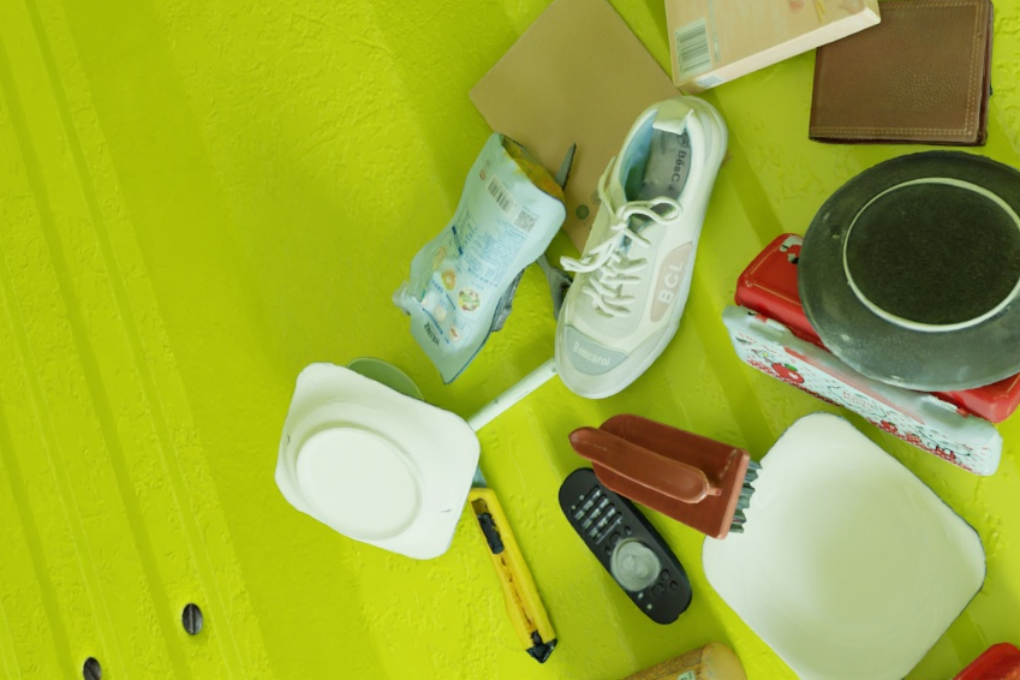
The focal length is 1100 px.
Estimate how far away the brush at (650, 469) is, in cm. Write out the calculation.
Opposite edges: (569, 440), (741, 495)
True size across the view ≈ 13.0 cm
Size in the image = sqrt((741 - 569)^2 + (495 - 440)^2) = 181 px
Distance = focal length * true size / size in the image = 1100 * 13.0 / 181 = 79.0 cm
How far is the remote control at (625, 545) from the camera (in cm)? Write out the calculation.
Opposite edges: (570, 472), (683, 613)
True size across the view ≈ 13.8 cm
Size in the image = sqrt((683 - 570)^2 + (613 - 472)^2) = 181 px
Distance = focal length * true size / size in the image = 1100 * 13.8 / 181 = 83.9 cm
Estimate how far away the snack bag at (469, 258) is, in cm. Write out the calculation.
Opposite edges: (537, 163), (421, 349)
True size across the view ≈ 17.9 cm
Size in the image = sqrt((537 - 421)^2 + (349 - 163)^2) = 219 px
Distance = focal length * true size / size in the image = 1100 * 17.9 / 219 = 89.9 cm
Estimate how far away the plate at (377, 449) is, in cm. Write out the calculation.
Opposite edges: (282, 427), (468, 495)
True size across the view ≈ 16.1 cm
Size in the image = sqrt((468 - 282)^2 + (495 - 427)^2) = 198 px
Distance = focal length * true size / size in the image = 1100 * 16.1 / 198 = 89.4 cm
